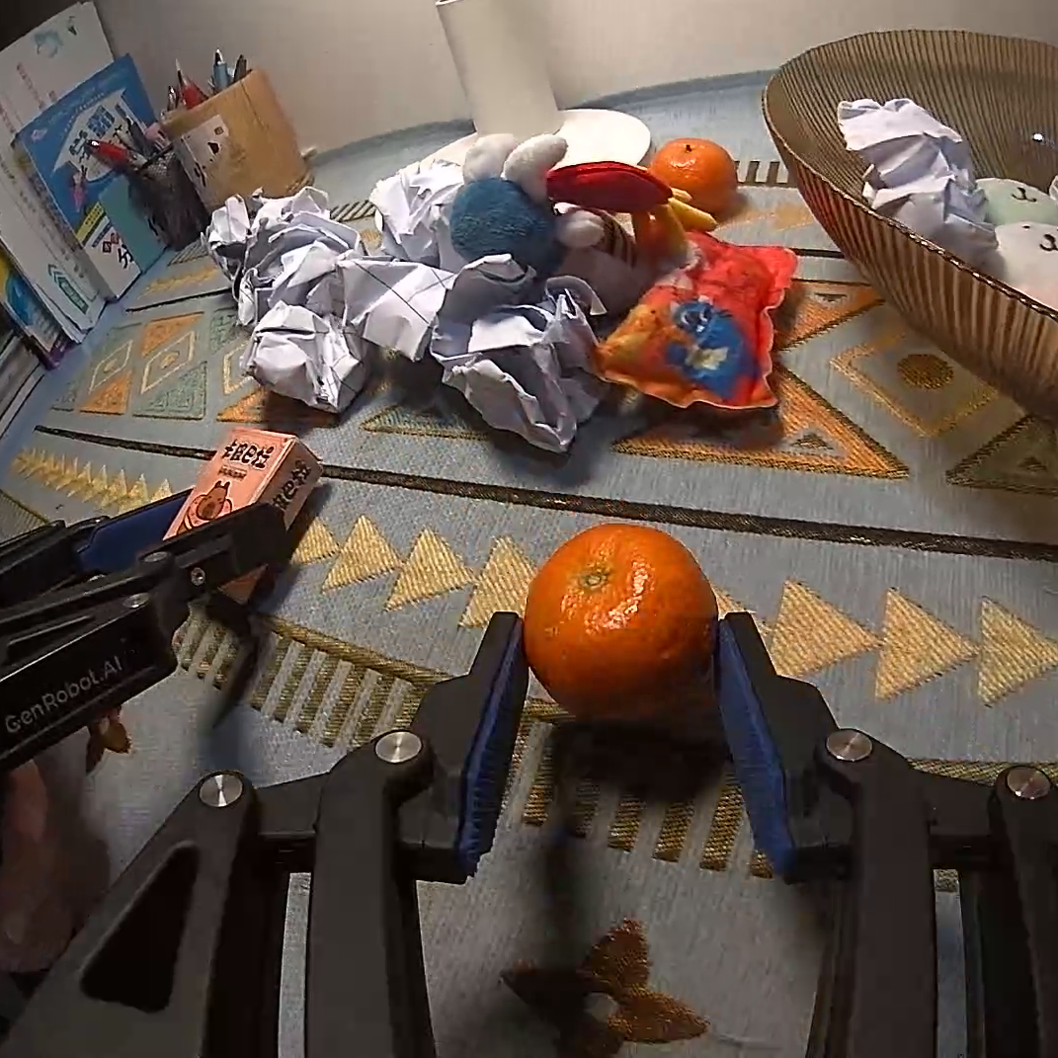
Suppose the image is rotated 180 degrees. Which of the red snack packet at (x=697, y=338) or the orange at (x=620, y=610) would end up nearer the top edge?
the orange
To push the ribbed golden bowl at (x=1032, y=110) off the nearer of the photo's left and right edges, which side of it do I poke, right or left?
left
